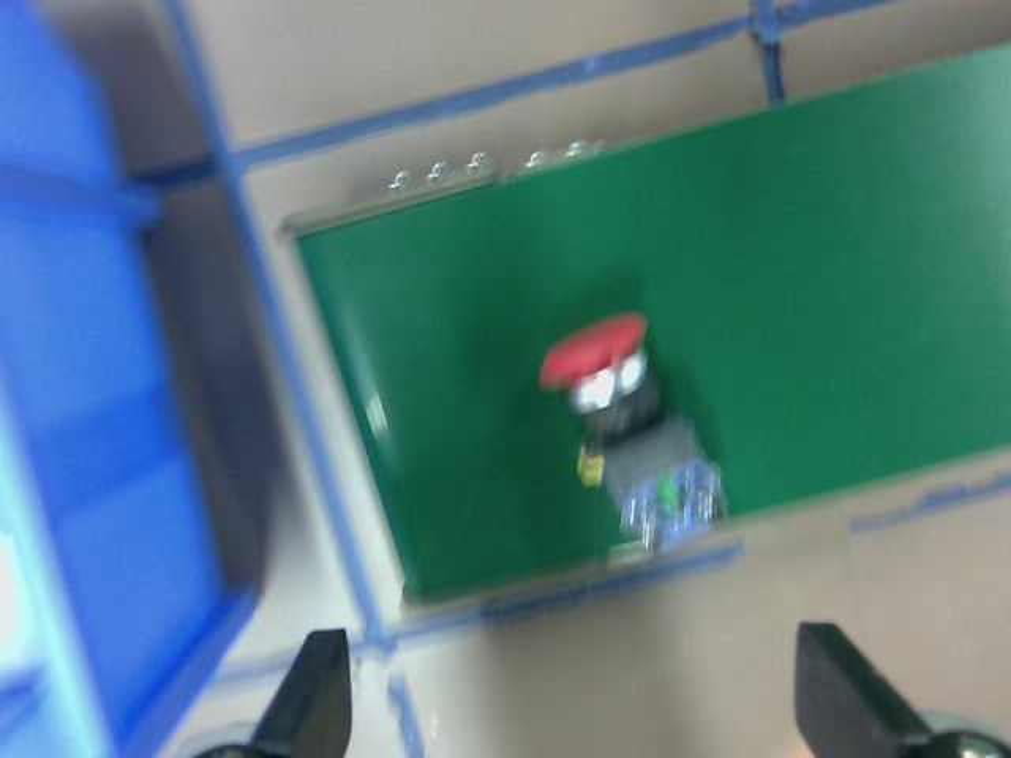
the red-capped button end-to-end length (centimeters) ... 5
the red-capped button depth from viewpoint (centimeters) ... 29
